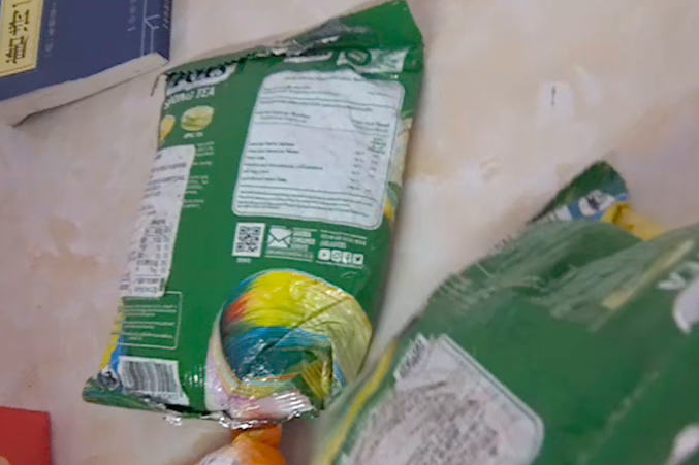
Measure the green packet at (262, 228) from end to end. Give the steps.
True size ≈ 14.6 cm
Endpoints: (214, 416), (315, 29)
Apparent size = √((315 - 214)² + (416 - 29)²) = 400 px
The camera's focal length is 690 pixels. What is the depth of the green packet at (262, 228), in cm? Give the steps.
Depth = focal length · true size / apparent size = 690 · 14.6 / 400 = 25.2 cm
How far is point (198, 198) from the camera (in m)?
0.27
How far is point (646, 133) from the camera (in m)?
0.22
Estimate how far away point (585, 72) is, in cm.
23.6
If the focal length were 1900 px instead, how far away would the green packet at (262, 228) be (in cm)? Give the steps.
Depth = focal length · true size / apparent size = 1900 · 14.6 / 400 = 69.3 cm
